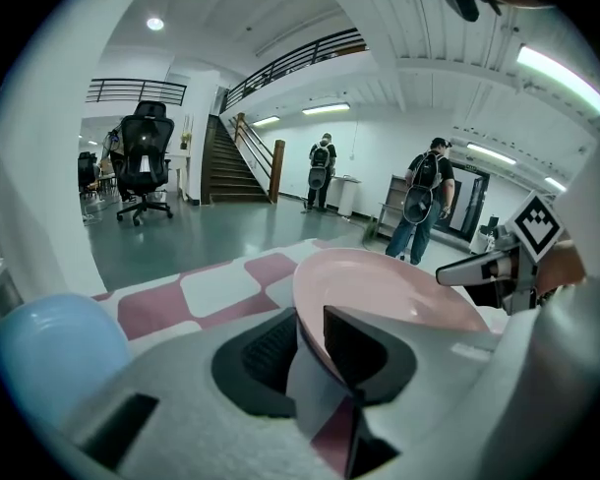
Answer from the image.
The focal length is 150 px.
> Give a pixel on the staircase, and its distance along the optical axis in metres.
(232, 169), 2.88 m
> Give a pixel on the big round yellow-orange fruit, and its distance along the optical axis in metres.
no big round yellow-orange fruit in this image
